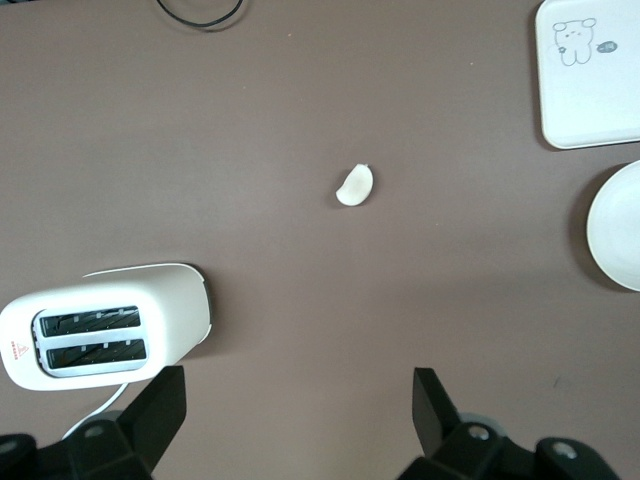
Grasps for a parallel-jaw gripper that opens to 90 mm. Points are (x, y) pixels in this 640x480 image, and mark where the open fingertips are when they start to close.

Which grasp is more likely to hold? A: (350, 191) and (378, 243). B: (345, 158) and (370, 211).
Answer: B

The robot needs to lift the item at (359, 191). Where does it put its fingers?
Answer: [[340, 176], [373, 197]]

